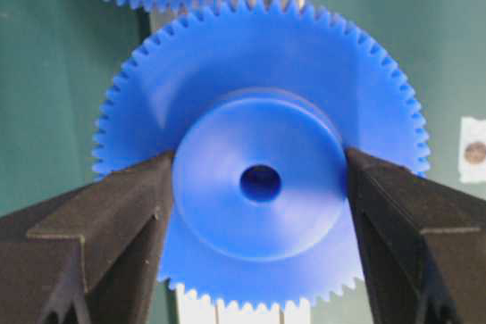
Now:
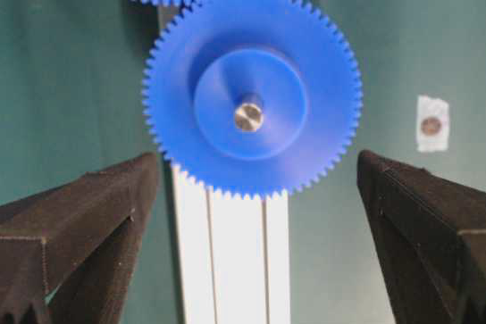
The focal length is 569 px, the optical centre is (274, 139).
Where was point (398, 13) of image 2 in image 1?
[440, 20]
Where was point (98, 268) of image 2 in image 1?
on the gripper
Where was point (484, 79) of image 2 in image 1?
out of view
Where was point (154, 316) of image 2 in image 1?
out of view
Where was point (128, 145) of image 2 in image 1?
hidden
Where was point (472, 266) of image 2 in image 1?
on the gripper
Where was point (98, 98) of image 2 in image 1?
[79, 124]
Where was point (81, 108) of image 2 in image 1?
[59, 135]
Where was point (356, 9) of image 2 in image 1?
[388, 15]
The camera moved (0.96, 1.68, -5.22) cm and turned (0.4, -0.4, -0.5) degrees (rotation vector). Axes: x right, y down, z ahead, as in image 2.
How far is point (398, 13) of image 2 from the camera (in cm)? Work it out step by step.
Match in image 1: (440, 20)
Lens distortion: small
With the camera's turn undone = (440, 20) rotated by (-0.4, 0.4, 0.5) degrees = (445, 25)
Disparity in x = 445 - 398 = 47 px
Pixels from centre = 445 - 274 = 171 px
Depth = (focal length · move right - pixels from centre · move ahead) / disparity = (569 · 0.96 - 171 · (-5.22)) / 47 = (546.24 - (-892.62)) / 47 = 1438.86 / 47 = 30.6 cm
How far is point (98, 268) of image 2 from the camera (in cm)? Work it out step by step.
Match in image 1: it moves with the camera, so can't triangulate
Depth ≈ 13.5 cm
